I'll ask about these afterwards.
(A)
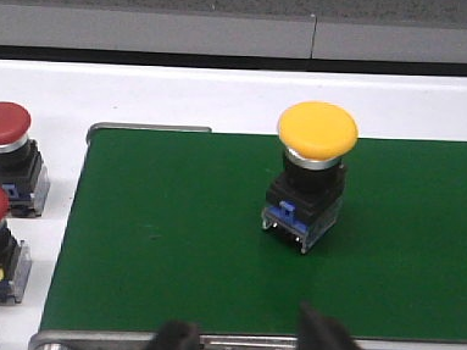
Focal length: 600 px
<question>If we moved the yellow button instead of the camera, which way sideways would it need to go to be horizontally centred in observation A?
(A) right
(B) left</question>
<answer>(B)</answer>
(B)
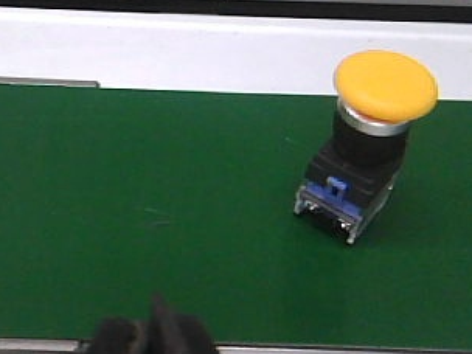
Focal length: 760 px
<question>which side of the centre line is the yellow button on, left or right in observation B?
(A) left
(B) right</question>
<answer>(B)</answer>
